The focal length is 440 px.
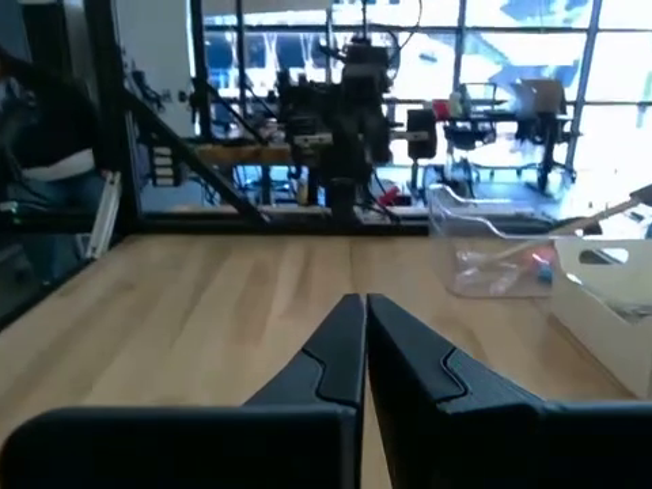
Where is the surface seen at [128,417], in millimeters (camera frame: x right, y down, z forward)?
(-16, 14, 35)

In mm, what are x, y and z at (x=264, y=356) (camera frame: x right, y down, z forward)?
(-59, 107, 423)

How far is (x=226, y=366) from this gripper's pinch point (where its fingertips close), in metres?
0.328

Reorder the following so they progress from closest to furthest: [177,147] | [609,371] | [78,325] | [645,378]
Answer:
1. [645,378]
2. [609,371]
3. [78,325]
4. [177,147]

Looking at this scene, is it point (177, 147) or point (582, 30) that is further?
point (582, 30)

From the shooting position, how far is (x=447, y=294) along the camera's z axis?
0.546 m

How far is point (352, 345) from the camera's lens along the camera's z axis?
7.8cm

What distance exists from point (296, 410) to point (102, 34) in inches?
29.94

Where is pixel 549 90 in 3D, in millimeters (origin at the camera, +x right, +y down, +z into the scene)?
(2061, -1422, 4020)

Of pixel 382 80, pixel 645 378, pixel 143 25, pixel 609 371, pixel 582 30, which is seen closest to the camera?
pixel 645 378

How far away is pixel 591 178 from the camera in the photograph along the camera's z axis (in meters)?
4.218

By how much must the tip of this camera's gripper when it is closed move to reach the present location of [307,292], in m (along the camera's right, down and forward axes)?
(-0.034, 0.042, 0.440)

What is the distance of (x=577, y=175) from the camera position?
424.8cm

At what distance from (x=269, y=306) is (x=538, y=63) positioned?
14.859ft

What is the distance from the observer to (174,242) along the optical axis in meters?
0.720

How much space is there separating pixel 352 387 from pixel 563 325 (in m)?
0.482

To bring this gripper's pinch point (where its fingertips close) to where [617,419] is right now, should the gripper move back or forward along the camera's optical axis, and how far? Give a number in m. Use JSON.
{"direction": "back", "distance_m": 0.075}

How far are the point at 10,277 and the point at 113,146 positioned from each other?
24.7 centimetres

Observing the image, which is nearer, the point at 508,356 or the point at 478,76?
the point at 508,356

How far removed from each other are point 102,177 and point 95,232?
0.106 m

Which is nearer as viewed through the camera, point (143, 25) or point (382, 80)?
point (382, 80)

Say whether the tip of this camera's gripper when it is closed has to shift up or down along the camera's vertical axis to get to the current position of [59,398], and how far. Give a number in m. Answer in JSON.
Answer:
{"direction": "down", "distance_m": 0.110}

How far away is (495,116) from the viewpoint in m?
4.148

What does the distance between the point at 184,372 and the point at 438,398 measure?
1.239 feet

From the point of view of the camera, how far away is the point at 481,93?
423.2cm

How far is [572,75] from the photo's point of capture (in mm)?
4104

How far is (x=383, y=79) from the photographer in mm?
564
